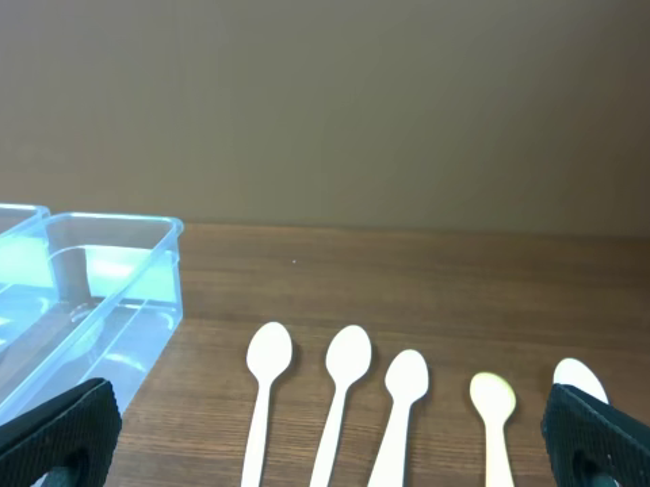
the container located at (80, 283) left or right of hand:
Left.
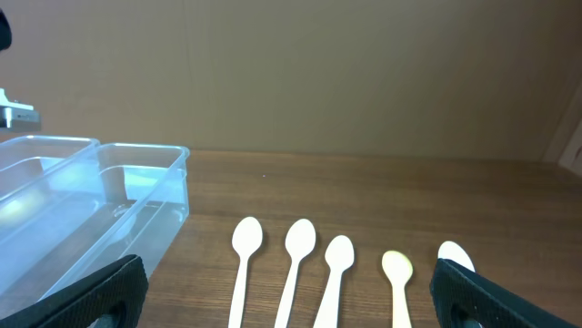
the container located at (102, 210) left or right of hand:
Left.
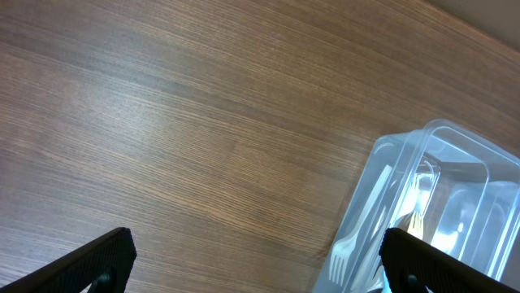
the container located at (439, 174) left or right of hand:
Right.
